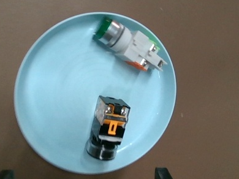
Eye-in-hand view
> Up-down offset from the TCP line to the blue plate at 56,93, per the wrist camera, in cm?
up 4.2cm
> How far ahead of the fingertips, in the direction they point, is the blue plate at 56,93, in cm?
~10.7cm
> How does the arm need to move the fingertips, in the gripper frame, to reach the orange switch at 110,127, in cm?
right 2.0cm, up 0.8cm, forward 8.9cm
